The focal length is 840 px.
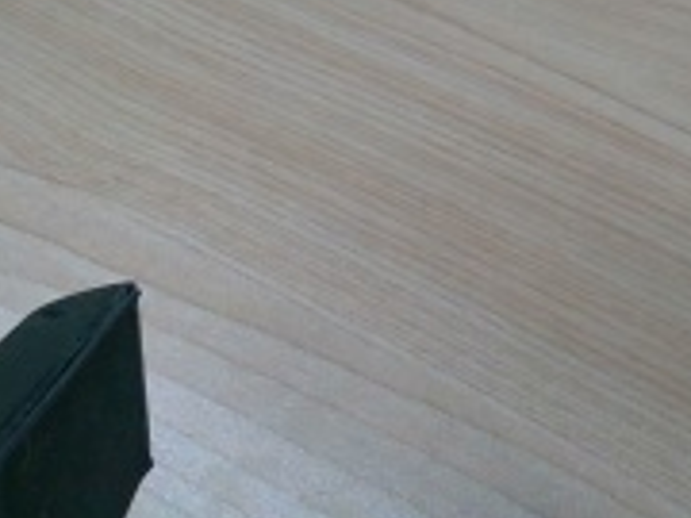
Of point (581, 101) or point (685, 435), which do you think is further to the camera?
point (581, 101)

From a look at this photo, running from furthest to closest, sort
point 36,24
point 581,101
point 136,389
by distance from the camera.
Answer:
point 36,24, point 581,101, point 136,389

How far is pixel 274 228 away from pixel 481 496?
6.7 cm

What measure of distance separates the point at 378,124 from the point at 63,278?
0.073 metres

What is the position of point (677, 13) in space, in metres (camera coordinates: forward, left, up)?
(0.201, -0.081, 0.060)

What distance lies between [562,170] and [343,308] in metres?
0.056

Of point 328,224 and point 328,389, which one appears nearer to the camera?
point 328,389

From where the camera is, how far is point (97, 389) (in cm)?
8.4

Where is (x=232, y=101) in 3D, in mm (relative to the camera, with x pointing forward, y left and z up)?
(190, 25, 35)

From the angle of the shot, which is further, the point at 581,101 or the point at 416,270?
the point at 581,101

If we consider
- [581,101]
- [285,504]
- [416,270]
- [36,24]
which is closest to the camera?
[285,504]

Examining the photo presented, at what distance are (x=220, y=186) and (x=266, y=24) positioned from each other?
5.0 centimetres

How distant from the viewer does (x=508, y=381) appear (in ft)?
0.483

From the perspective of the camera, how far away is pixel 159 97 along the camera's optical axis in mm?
191

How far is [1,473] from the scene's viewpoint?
2.57 inches

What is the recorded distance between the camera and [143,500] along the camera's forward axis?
13.8 centimetres

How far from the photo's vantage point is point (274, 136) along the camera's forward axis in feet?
0.601

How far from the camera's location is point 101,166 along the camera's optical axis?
18.1cm

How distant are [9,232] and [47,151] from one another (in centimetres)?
2.2

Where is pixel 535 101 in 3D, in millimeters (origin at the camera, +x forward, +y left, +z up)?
(185, -43, 35)

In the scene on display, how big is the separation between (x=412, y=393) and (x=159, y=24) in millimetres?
115

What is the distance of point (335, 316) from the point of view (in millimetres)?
156

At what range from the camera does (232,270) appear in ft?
0.536
